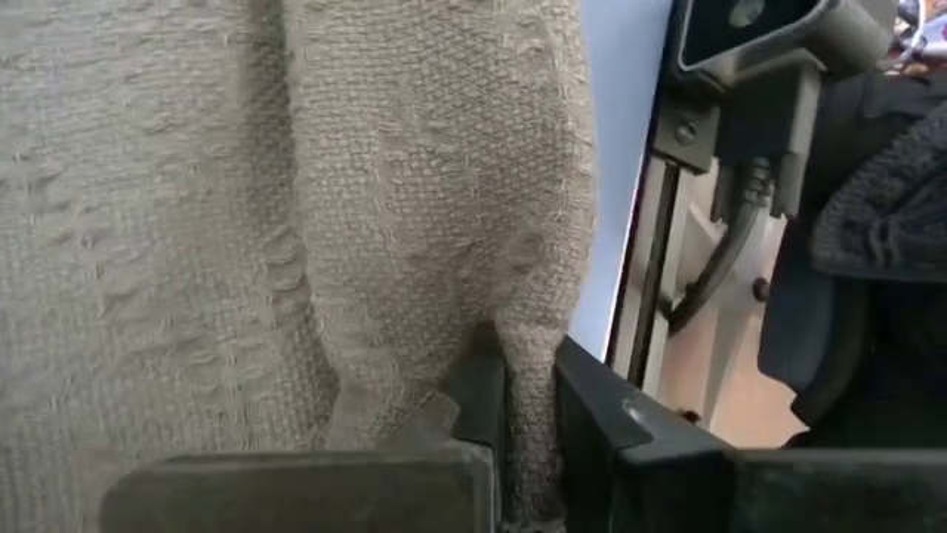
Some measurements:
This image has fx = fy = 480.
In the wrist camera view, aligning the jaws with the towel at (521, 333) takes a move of 2 mm left and 14 mm up.
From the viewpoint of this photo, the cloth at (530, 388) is 85 mm away.
